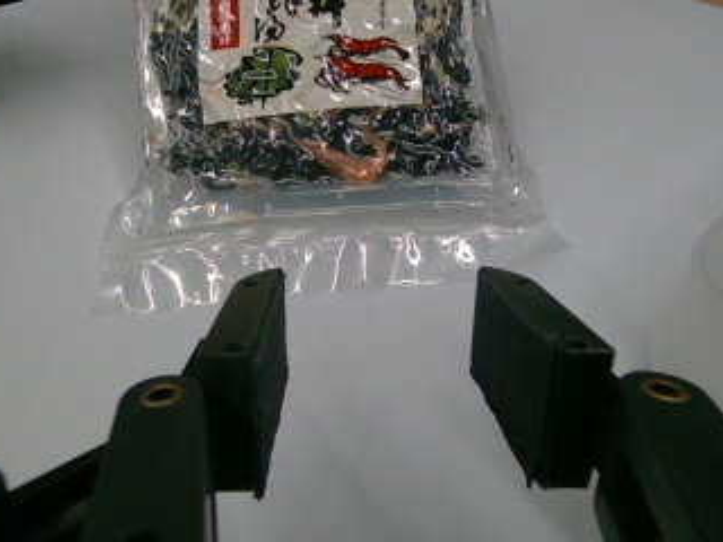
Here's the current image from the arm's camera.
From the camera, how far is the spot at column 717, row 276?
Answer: about 7.8 inches
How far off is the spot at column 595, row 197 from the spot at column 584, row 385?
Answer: about 7.2 inches
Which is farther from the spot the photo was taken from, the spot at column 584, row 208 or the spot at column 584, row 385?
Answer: the spot at column 584, row 208
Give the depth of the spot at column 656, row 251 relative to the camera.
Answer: about 8.2 inches
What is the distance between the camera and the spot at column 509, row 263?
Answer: about 8.1 inches
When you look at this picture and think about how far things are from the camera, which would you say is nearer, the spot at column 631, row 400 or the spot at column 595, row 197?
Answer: the spot at column 631, row 400
